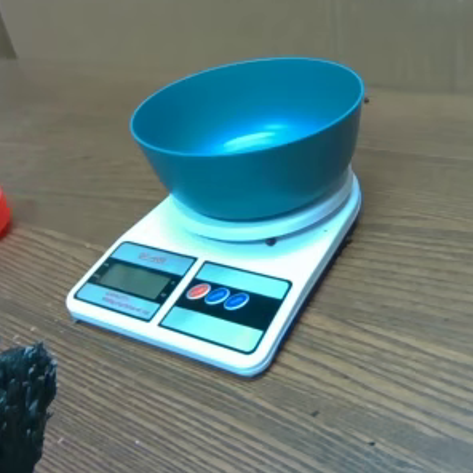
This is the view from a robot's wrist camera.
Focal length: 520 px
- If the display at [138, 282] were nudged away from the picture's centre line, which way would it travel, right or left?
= left
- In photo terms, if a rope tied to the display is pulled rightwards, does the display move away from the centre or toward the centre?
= toward the centre
